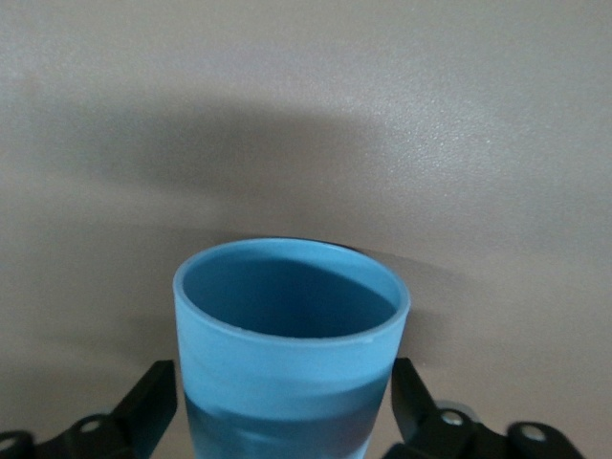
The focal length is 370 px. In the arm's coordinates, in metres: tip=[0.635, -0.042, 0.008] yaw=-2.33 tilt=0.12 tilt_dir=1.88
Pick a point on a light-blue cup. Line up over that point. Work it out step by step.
Light-blue cup: at (290, 324)
Where the gripper would land: (285, 358)
Error right in the picture ~ 0.003 m
Error up in the picture ~ 0.016 m
Picture right, in the arm's axes = (cos(yaw), sin(yaw)) = (cos(-2.33), sin(-2.33)) = (-0.688, -0.725)
Picture up, in the arm's axes = (-sin(yaw), cos(yaw)) = (0.725, -0.688)
Move = error right * picture right + error up * picture up = 0.003 * (-0.688, -0.725) + 0.016 * (0.725, -0.688) = (0.010, -0.013) m
Target = tip + move = (0.635, -0.042) + (0.010, -0.013) = (0.645, -0.055) m
Length of the move = sqrt(0.010**2 + (-0.013)**2) = 0.016 m
Lined up already (within 0.02 m)? 0.016 < 0.02, so yes
